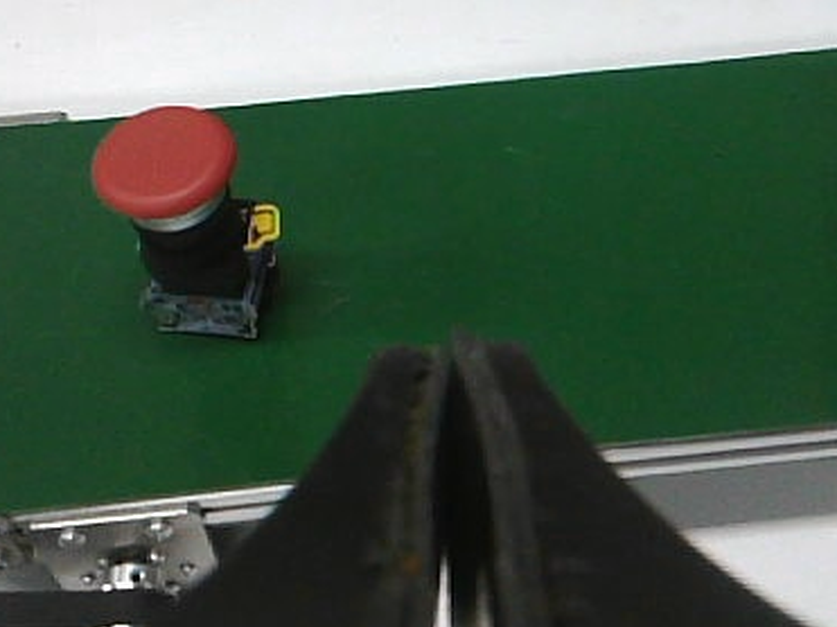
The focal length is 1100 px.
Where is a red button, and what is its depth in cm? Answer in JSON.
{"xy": [165, 159], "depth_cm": 30.6}
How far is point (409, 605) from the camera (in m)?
0.070
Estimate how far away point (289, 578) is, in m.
0.072
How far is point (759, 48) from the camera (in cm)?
51.4
